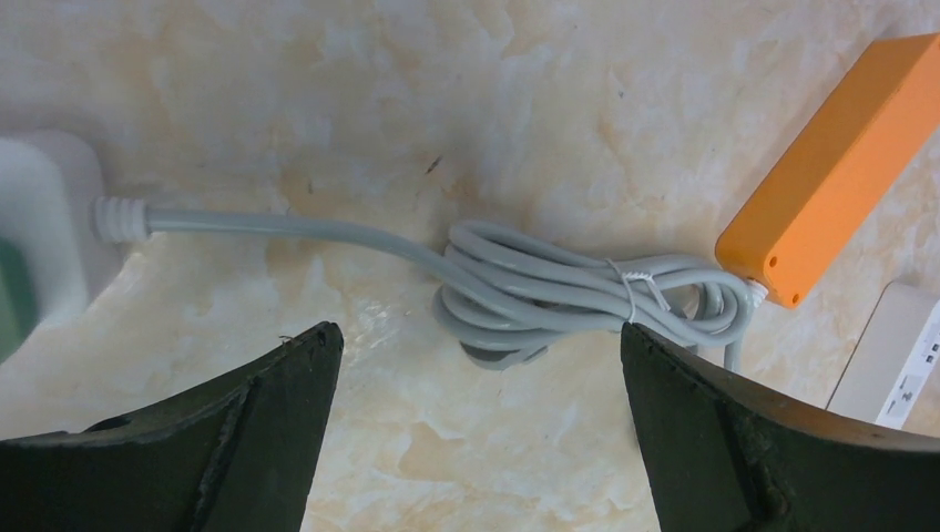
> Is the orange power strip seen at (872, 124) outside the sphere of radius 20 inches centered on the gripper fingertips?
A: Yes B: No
B
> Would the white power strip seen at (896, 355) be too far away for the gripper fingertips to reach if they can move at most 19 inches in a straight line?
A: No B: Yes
A
